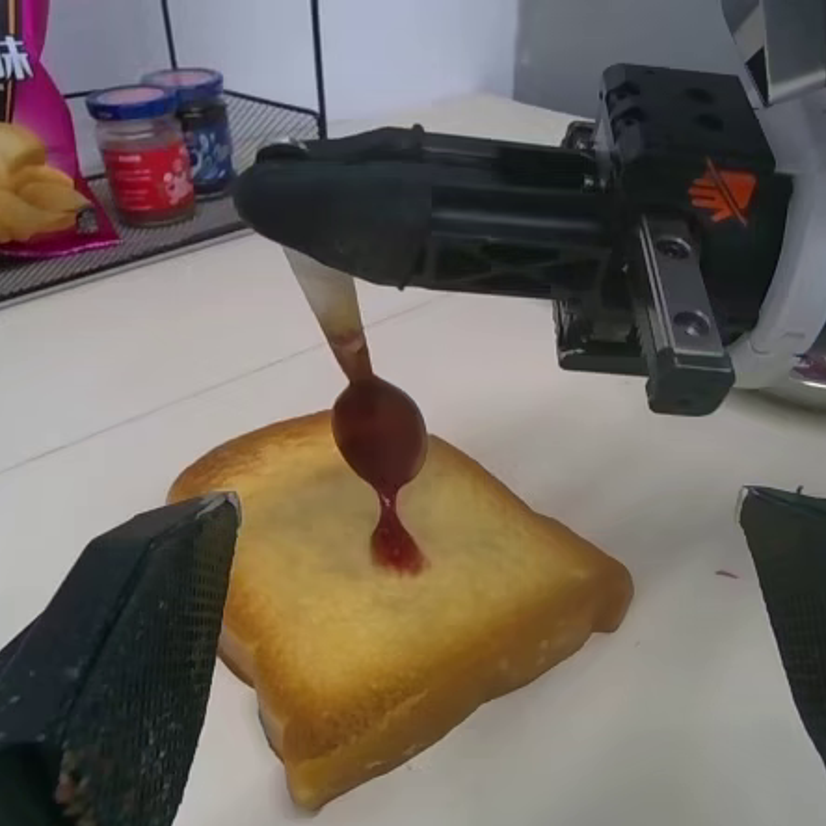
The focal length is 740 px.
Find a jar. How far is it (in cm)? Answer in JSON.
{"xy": [140, 134], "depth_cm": 48.4}
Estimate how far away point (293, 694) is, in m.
0.176
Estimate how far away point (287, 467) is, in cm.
26.0
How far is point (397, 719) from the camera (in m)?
0.181
